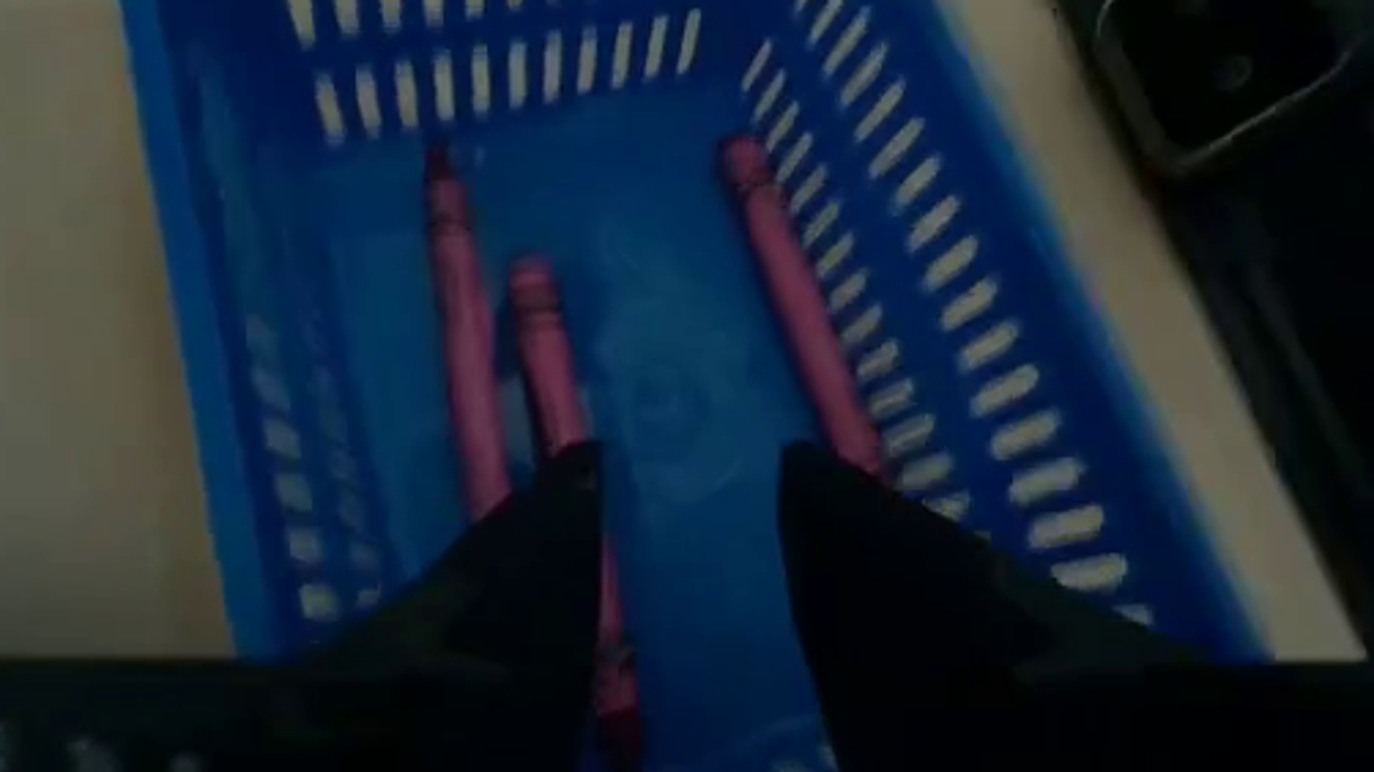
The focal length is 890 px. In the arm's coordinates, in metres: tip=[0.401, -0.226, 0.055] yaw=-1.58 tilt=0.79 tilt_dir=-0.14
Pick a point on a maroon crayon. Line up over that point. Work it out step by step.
Maroon crayon: at (463, 310)
Going straight down, the gripper lands at: (648, 560)
Offset right in the picture ≈ -0.033 m
Offset up in the picture ≈ 0.041 m
Picture right, in the arm's axes = (cos(yaw), sin(yaw)) = (cos(-1.58), sin(-1.58)) = (-0.009, -1.000)
Picture up, in the arm's axes = (-sin(yaw), cos(yaw)) = (1.000, -0.009)
Move = offset right × picture right + offset up × picture up = -0.033 × (-0.009, -1.000) + 0.041 × (1.000, -0.009) = (0.041, 0.033) m
Goal = tip + move = (0.401, -0.226) + (0.041, 0.033) = (0.442, -0.193) m
Distance to move = √(0.041² + 0.033²) = 0.053 m
Lined up to begin with (within 0.02 m)? 0.053 ≥ 0.02, so no
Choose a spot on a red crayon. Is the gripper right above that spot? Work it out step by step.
Red crayon: at (797, 299)
Going straight down, the gripper lands at: (648, 560)
Offset right in the picture ≈ 0.028 m
Offset up in the picture ≈ 0.046 m
Picture right, in the arm's axes = (cos(yaw), sin(yaw)) = (cos(-1.58), sin(-1.58)) = (-0.009, -1.000)
Picture up, in the arm's axes = (-sin(yaw), cos(yaw)) = (1.000, -0.009)
Move = offset right × picture right + offset up × picture up = 0.028 × (-0.009, -1.000) + 0.046 × (1.000, -0.009) = (0.046, -0.028) m
Goal = tip + move = (0.401, -0.226) + (0.046, -0.028) = (0.447, -0.254) m
Distance to move = √(0.046² + (-0.028)²) = 0.054 m
Lined up (within 0.02 m)? 0.054 ≥ 0.02, so no
